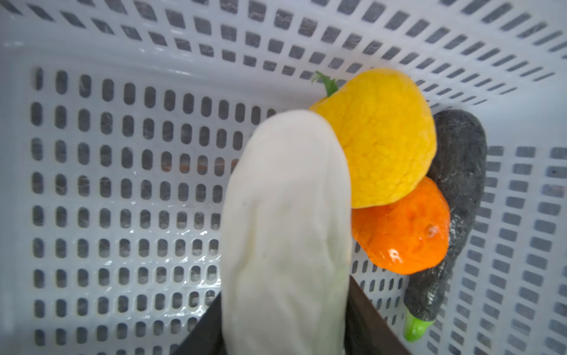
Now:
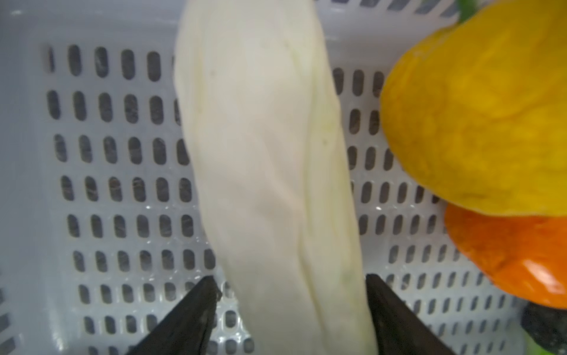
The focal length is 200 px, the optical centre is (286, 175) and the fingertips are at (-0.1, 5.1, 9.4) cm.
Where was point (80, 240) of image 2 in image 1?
[42, 229]
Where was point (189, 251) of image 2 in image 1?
[145, 240]
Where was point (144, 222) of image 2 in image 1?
[106, 215]
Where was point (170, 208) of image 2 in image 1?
[131, 204]
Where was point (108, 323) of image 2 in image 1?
[59, 305]
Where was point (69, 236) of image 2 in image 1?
[32, 224]
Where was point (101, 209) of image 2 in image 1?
[68, 201]
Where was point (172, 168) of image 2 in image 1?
[137, 171]
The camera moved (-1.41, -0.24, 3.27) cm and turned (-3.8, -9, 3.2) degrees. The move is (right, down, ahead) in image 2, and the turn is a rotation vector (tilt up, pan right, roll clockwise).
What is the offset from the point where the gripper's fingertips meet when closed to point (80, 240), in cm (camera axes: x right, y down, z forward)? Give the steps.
Same point in image 1: (42, 229)
Lens distortion: small
Without the rotation = (42, 229) rotated by (3.8, 9, -3.2) degrees = (113, 219)
Parallax in x = 113 − 80 = 33 px
Pixels from centre = 113 − 286 = -173 px
Depth = (focal length × move right − pixels from centre × move ahead) ÷ parallax = (200 × (-1.41) − (-173) × 3.27) ÷ 33 = (-282 − (-565.71)) ÷ 33 = 283.71 ÷ 33 = 8.6 cm
Right of the camera = (x − centre x) × depth ÷ focal length = (80 − 286) × 8.6 ÷ 200 = -8.9 cm
Down from the camera = (y − centre y) × depth ÷ focal length = (240 − 175) × 8.6 ÷ 200 = 2.8 cm
Offset = (right, down, depth) − fingertips = (-8.9, 2.8, 8.6) − (-0.1, 5.1, 9.4) = (-8.8, -2.3, -0.8) cm
Between the fingers? no
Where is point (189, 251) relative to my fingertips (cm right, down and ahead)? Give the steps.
Same point in image 1: (145, 240)
Lens distortion: small
Without the rotation = (145, 240) rotated by (3.8, 9, -3.2) degrees = (193, 227)
Parallax in y = 227 − 251 = -24 px
Pixels from centre = 227 − 175 = 52 px
Depth = (focal length × move down − pixels from centre × move ahead) ÷ parallax = (200 × (-0.24) − 52 × 3.27) ÷ (-24) = (-48 − 170.04) ÷ (-24) = -218.04 ÷ (-24) = 9.1 cm
Right of the camera ≈ -4.4 cm
Down from the camera ≈ 3.2 cm
Offset = (right, down, depth) − fingertips = (-4.4, 3.2, 9.1) − (-0.1, 5.1, 9.4) = (-4.3, -1.9, -0.3) cm
Between the fingers? maybe
